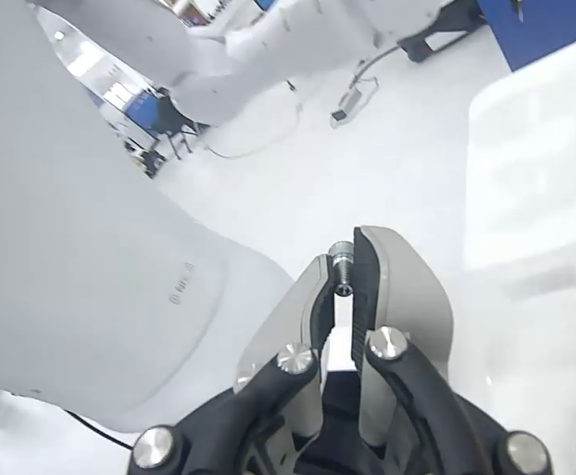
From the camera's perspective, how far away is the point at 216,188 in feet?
11.857

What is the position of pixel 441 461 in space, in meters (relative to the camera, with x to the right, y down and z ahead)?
(0.027, 0.039, 0.060)

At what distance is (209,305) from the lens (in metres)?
0.357

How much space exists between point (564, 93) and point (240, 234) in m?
2.417

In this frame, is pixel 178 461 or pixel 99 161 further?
pixel 99 161

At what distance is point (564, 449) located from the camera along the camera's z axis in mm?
258

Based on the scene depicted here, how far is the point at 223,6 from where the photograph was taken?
5194 millimetres

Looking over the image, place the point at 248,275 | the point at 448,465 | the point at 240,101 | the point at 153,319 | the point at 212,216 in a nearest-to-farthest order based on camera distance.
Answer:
1. the point at 448,465
2. the point at 153,319
3. the point at 248,275
4. the point at 240,101
5. the point at 212,216

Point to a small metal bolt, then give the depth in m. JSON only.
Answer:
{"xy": [341, 252], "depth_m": 0.127}

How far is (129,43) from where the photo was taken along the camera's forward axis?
1.563 ft

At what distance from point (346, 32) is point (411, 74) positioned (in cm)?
237.3

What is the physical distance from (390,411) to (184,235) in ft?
1.030

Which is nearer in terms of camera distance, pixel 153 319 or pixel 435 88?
pixel 153 319

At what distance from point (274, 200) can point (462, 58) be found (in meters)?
1.497

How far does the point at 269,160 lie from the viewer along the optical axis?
3.259 metres

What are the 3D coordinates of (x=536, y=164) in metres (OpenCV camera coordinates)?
(0.309, -0.090, 0.433)

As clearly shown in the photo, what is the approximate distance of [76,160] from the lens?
293 millimetres

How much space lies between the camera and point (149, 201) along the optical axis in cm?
35.4
